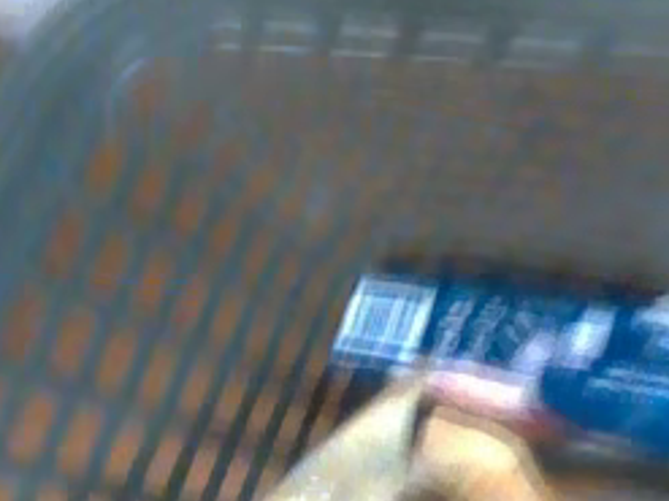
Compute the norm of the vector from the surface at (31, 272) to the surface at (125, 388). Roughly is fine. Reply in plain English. Around 0.07 m.
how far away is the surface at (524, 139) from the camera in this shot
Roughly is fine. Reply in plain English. 0.33 m, roughly.
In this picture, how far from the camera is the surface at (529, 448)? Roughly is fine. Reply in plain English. Depth: 0.39 m.
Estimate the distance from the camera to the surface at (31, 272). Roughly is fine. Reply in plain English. About 0.37 m.
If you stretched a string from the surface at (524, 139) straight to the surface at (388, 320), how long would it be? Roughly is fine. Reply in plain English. 0.14 m
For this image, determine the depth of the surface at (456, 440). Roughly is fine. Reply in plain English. Estimated at 0.39 m.
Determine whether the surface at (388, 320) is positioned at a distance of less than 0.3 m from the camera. Nope.
